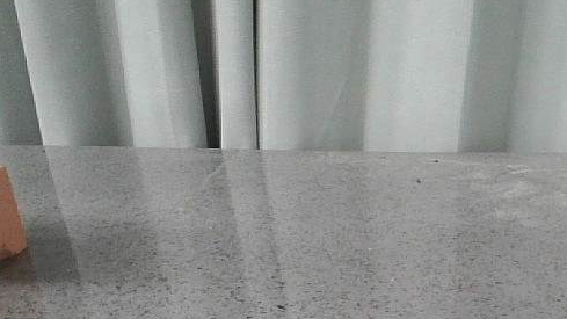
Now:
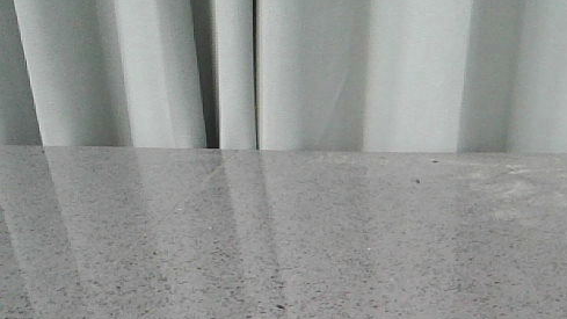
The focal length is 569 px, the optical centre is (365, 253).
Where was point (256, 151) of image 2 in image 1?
[257, 151]
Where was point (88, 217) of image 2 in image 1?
[88, 217]
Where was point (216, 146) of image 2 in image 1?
[216, 146]
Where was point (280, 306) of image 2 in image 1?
[280, 307]
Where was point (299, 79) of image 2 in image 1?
[300, 78]
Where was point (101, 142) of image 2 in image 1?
[101, 141]
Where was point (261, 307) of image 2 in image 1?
[261, 308]
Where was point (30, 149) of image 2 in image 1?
[31, 148]
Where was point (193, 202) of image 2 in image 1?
[193, 202]
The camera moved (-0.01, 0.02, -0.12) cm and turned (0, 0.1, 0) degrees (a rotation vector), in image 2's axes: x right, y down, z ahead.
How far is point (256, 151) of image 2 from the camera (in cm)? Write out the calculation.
In image 1: (257, 151)
Lens distortion: small
Without the rotation = (257, 151) rotated by (0, -0.1, 0) degrees = (256, 151)
Disparity in x = 256 − 256 = 0 px, too small to triangulate
Depth ≈ 65.6 cm
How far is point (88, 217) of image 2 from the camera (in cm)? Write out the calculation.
In image 1: (88, 217)
Lens distortion: small
Without the rotation = (88, 217) rotated by (0, -0.1, 0) degrees = (87, 217)
Disparity in x = 87 − 88 = -1 px, too small to triangulate
Depth ≈ 46.2 cm
